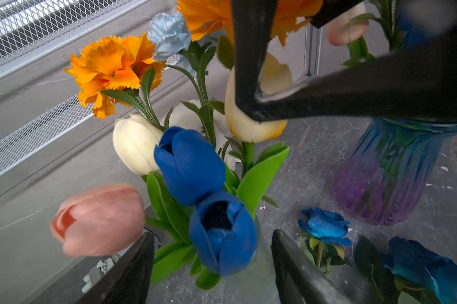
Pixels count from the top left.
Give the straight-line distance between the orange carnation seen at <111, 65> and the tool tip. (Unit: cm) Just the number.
14

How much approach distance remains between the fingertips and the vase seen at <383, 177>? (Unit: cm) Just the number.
13

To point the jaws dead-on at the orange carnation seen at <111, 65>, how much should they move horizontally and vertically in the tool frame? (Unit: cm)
left by 8, up by 8

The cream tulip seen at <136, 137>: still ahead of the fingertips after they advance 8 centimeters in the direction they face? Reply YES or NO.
NO

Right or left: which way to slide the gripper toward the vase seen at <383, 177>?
right

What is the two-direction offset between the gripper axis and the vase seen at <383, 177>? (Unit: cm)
right by 23, down by 5

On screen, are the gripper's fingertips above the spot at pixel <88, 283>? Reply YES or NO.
YES

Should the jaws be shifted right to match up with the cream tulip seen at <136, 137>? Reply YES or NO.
NO

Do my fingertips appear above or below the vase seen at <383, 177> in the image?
below

